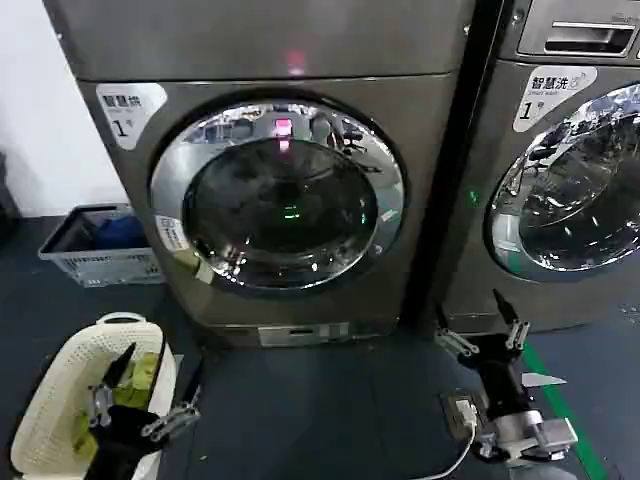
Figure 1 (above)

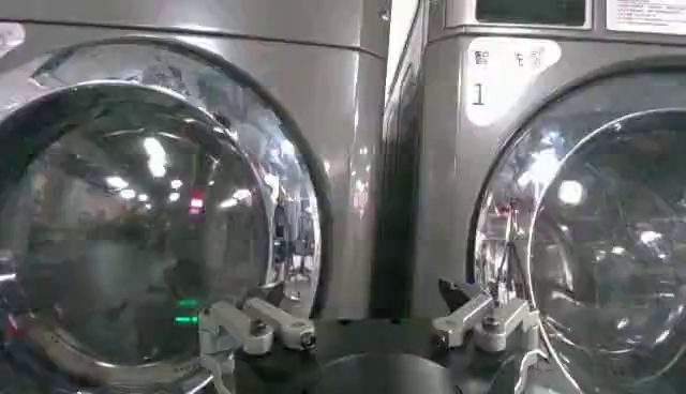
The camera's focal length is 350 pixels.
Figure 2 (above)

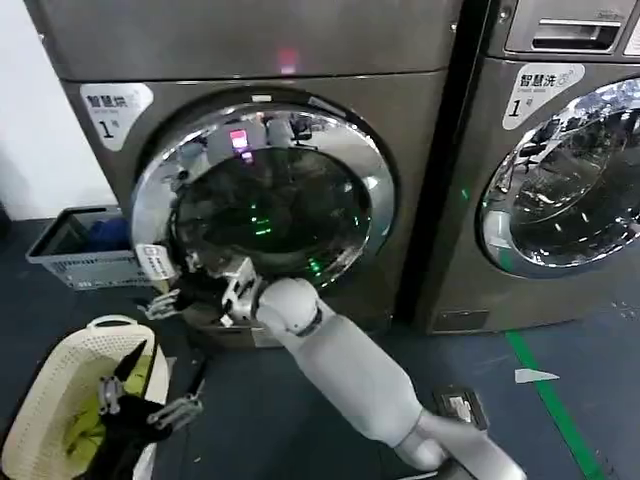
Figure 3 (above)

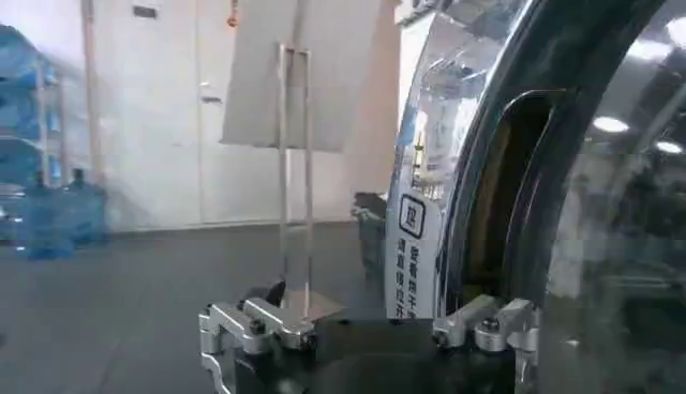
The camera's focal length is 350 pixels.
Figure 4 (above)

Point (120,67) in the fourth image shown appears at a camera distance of 100.9 inches.
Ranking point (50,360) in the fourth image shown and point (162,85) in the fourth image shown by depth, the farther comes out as point (162,85) in the fourth image shown.
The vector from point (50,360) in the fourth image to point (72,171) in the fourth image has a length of 77.4 inches.
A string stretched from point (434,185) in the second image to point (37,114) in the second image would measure 23.1 inches.
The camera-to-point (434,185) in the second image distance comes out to 21.5 inches.
